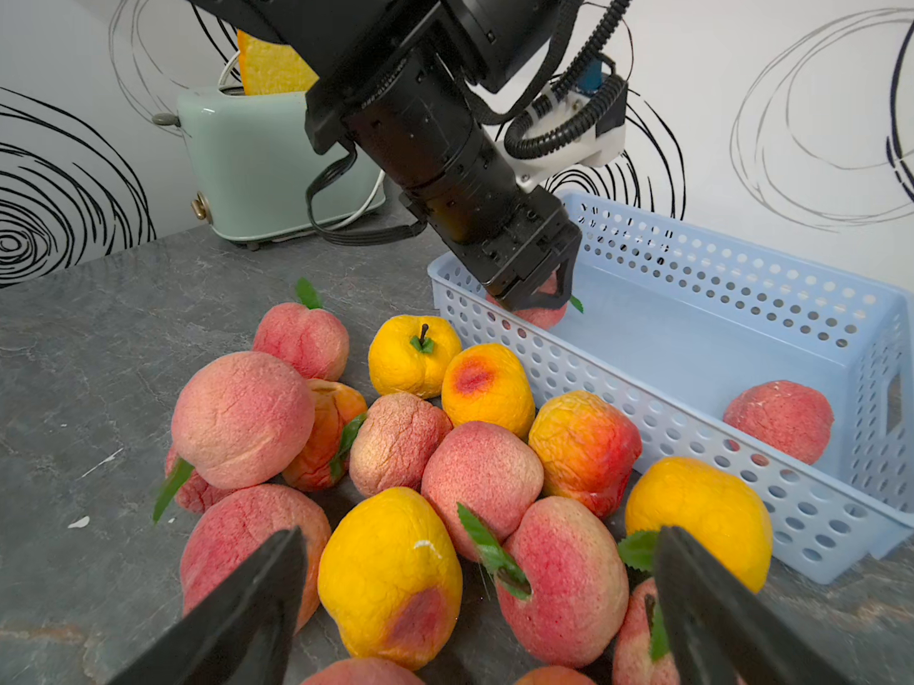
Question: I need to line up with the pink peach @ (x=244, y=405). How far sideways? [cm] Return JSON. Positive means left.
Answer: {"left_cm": 12.0}

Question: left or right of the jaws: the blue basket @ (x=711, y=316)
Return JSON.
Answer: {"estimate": "right"}

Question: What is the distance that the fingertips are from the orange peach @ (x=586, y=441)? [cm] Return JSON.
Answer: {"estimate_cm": 16.6}

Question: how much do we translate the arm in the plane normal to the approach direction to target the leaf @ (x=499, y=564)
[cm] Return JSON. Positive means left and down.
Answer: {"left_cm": -0.8, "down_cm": 10.7}

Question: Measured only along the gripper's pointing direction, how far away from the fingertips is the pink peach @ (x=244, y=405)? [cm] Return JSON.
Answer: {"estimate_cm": 10.5}

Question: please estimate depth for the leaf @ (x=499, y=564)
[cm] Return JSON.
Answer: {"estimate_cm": 20.4}

